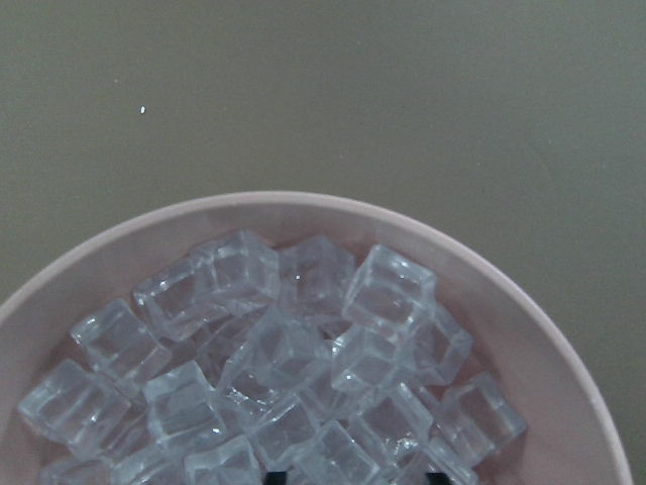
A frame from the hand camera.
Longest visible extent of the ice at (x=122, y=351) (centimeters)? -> 2.9 cm
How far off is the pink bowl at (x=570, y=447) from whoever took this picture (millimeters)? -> 144 mm
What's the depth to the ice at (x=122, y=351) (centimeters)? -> 15.7 cm
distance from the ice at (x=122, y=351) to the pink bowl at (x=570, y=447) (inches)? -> 5.8 in
